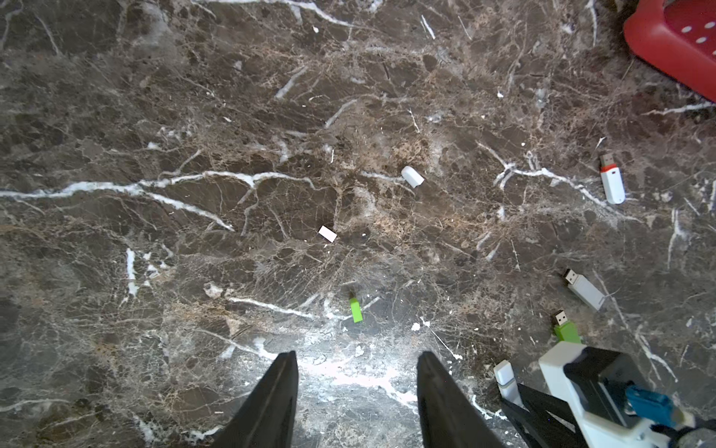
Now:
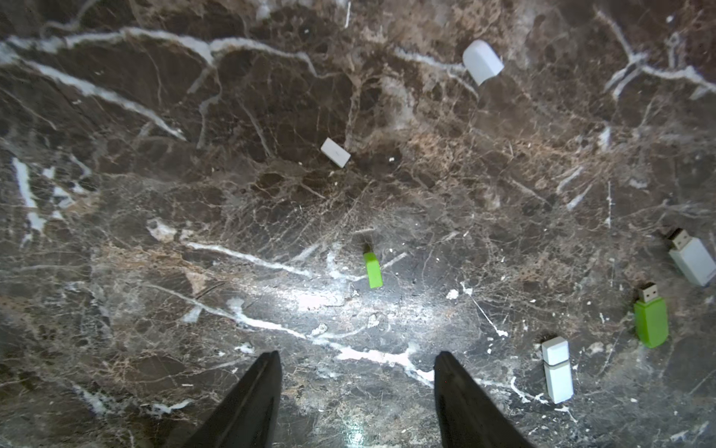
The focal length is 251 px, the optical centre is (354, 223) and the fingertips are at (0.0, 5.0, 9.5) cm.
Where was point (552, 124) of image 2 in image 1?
[464, 207]
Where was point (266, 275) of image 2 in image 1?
[282, 319]
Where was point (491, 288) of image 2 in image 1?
[443, 320]
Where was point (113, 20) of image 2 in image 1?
[199, 168]
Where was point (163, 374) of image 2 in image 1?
[202, 403]
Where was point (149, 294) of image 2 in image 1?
[199, 336]
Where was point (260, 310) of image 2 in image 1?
[277, 345]
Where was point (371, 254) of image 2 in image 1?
[354, 299]
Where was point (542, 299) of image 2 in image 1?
[483, 327]
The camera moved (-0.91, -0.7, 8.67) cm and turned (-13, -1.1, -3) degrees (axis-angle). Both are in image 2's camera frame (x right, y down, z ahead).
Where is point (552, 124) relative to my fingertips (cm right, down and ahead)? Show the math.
Match in image 1: (464, 207)
Lens distortion: small
Without the rotation = (464, 207) rotated by (13, 1.1, 3) degrees = (477, 154)
Shift in x = 477 - 552 = -75 px
Pixels from centre = 477 - 354 = 123 px
Depth = (focal length * move right - pixels from centre * move ahead) / shift = (251 * (-0.91) - 123 * 8.67) / (-75) = (-228.41 - 1066.41) / (-75) = -1294.82 / (-75) = 17.3 cm
Right of the camera ≈ 13.7 cm
Down from the camera ≈ -6.4 cm
Offset = (right, down, depth) - fingertips = (13.7, -6.4, 17.3) - (0.0, 5.0, 9.5) = (13.7, -11.4, 7.8) cm
Would closing now pinch that exact spot? no
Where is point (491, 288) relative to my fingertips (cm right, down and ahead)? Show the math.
Match in image 1: (443, 320)
Lens distortion: small
Without the rotation = (443, 320) rotated by (13, 1.1, 3) degrees = (439, 264)
Shift in x = 439 - 491 = -52 px
Pixels from centre = 439 - 354 = 85 px
Depth = (focal length * move right - pixels from centre * move ahead) / shift = (251 * (-0.91) - 85 * 8.67) / (-52) = (-228.41 - 736.95) / (-52) = -965.36 / (-52) = 18.6 cm
Right of the camera ≈ 10.1 cm
Down from the camera ≈ 4.4 cm
Offset = (right, down, depth) - fingertips = (10.1, 4.4, 18.6) - (0.0, 5.0, 9.5) = (10.1, -0.6, 9.1) cm
Would closing now pinch that exact spot? no
